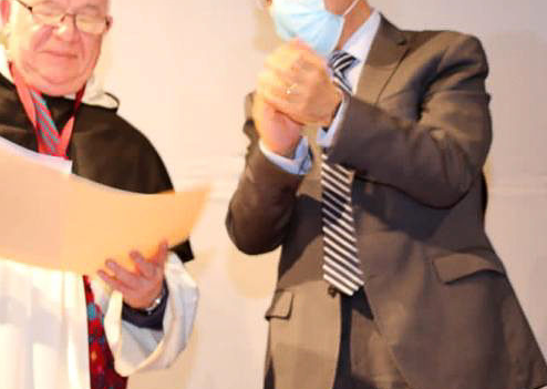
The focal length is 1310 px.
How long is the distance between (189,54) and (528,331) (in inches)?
112

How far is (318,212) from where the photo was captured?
3.19 metres

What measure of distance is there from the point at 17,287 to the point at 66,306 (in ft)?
0.38

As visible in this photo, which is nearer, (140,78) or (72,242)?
(72,242)

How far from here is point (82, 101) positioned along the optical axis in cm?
313

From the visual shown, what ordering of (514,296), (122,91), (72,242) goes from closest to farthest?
(72,242)
(514,296)
(122,91)

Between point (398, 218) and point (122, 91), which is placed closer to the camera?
point (398, 218)

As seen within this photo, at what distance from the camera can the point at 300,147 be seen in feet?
10.2

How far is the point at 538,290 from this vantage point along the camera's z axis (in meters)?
5.75

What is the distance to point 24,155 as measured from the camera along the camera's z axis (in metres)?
2.49

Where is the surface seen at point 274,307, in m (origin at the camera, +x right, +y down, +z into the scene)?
(0.00, 0.28, 3.22)

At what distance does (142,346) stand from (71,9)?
2.55 feet

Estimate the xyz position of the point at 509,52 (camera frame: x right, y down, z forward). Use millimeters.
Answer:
(1043, -625, 5851)

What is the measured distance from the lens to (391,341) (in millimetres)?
2977

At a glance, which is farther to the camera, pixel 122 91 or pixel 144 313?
pixel 122 91

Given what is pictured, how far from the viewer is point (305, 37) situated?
10.7 feet

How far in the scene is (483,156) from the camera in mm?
3095

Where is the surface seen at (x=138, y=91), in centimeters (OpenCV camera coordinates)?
(-56, -43, 551)

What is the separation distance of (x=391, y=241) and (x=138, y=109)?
8.59 ft

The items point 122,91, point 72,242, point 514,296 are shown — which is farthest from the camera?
point 122,91

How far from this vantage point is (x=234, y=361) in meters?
5.47

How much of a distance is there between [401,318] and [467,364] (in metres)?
0.18

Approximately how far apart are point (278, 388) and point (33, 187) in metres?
0.91
